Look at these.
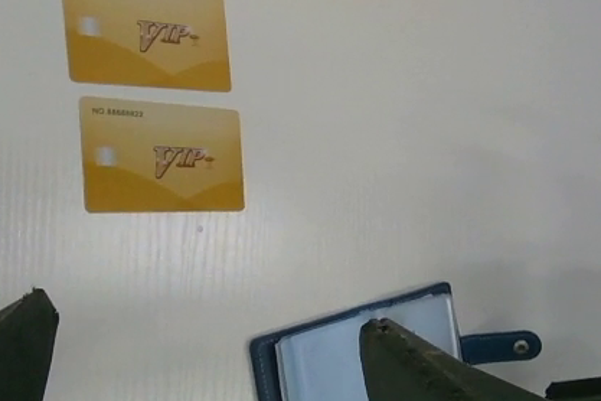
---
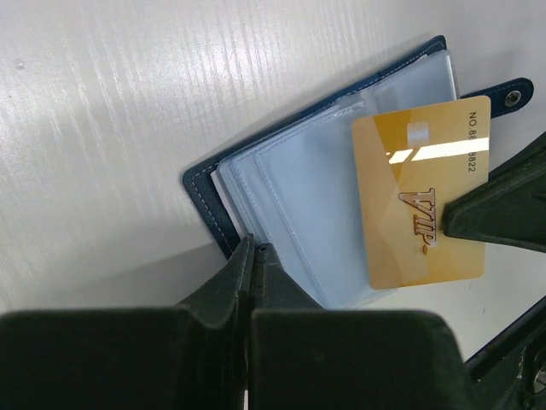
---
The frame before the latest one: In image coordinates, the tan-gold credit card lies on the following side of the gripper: left.
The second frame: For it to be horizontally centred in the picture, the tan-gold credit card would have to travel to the left.
